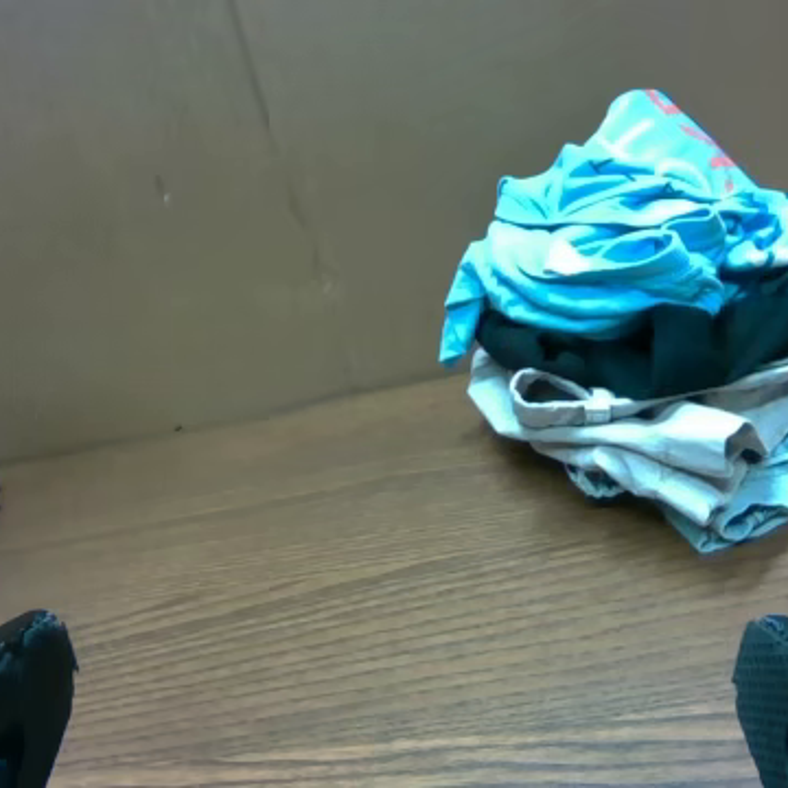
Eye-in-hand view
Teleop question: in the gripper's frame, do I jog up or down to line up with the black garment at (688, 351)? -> down
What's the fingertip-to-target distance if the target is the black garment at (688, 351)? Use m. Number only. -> 0.289
